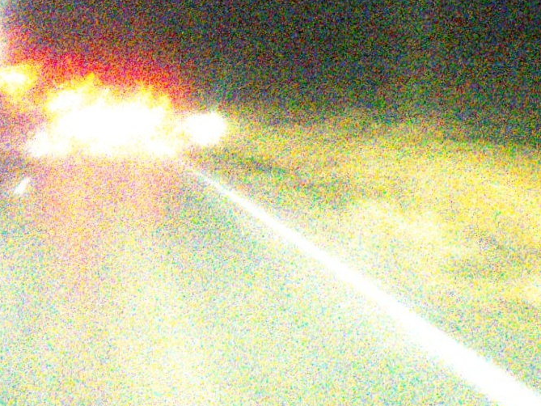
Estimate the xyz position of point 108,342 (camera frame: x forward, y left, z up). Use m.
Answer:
(8.18, 1.01, -0.83)

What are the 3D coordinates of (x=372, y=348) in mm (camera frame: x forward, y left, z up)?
(8305, -625, -856)

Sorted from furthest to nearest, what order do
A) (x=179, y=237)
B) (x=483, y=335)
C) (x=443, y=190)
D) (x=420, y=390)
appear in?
1. (x=443, y=190)
2. (x=179, y=237)
3. (x=483, y=335)
4. (x=420, y=390)

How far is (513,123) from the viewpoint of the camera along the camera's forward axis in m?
22.1

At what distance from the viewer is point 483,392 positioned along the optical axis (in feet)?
23.8

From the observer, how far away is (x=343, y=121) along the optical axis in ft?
108

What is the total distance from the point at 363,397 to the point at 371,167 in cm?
1440

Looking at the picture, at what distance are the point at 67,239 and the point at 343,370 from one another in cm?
715

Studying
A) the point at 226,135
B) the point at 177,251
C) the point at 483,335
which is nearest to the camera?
the point at 483,335

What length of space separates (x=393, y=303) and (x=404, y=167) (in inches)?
382

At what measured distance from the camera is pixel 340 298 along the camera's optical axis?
10332 millimetres

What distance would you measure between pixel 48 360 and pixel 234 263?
4677mm

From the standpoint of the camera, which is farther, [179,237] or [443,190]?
[443,190]

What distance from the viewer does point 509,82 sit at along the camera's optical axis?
24.9 meters

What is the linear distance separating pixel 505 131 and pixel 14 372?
50.8 feet

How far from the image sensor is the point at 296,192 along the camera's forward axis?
18846 millimetres

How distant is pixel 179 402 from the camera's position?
6.83 meters

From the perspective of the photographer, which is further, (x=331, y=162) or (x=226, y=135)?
(x=226, y=135)

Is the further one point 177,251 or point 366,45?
point 366,45

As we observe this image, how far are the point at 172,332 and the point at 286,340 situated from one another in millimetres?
764

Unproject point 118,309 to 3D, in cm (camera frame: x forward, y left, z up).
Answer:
(950, 111, -73)

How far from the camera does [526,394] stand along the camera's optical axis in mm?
7217

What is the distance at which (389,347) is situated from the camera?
8.34m
